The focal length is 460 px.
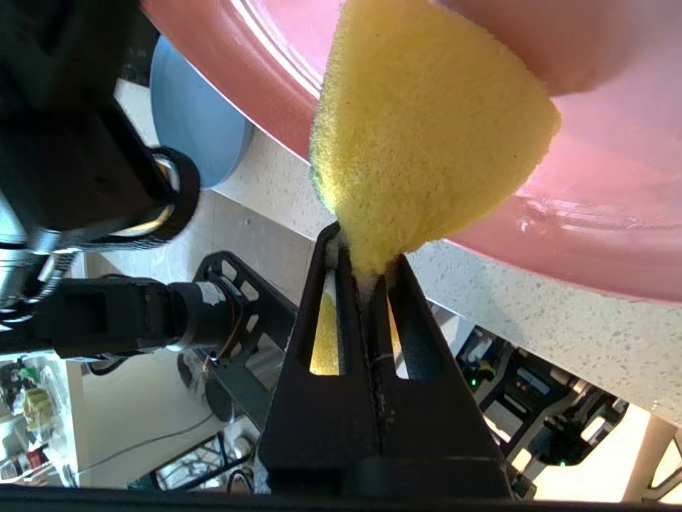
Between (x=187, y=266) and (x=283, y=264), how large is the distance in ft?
2.447

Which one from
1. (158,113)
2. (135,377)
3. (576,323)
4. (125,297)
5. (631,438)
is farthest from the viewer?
(135,377)

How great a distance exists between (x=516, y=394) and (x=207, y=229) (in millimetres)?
1620

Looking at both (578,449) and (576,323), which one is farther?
(578,449)

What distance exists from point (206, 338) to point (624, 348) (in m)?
0.438

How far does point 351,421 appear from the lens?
73 mm

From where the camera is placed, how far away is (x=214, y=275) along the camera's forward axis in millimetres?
614

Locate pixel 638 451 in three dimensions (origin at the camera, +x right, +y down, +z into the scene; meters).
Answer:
(0.572, 0.378, 0.911)

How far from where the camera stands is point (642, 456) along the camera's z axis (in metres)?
0.915

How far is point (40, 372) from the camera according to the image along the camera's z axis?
1.392 metres

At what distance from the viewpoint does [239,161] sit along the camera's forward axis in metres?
0.509

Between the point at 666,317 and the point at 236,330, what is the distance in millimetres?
453

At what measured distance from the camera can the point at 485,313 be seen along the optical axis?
37.7 centimetres

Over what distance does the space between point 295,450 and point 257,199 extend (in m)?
0.482

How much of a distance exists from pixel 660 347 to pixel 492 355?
32.22 inches

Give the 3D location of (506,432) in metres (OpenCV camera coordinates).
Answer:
(0.346, 0.368, 0.976)

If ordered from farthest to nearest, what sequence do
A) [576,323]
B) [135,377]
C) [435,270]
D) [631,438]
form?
[135,377]
[631,438]
[435,270]
[576,323]

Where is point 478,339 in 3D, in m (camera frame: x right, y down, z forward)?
(0.319, 0.195, 1.091)

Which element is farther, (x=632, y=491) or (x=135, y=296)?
(x=632, y=491)

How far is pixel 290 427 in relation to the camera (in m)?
0.071

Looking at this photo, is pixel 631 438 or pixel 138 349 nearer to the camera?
pixel 138 349

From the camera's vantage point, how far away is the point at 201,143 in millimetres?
573

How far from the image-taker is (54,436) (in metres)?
1.458
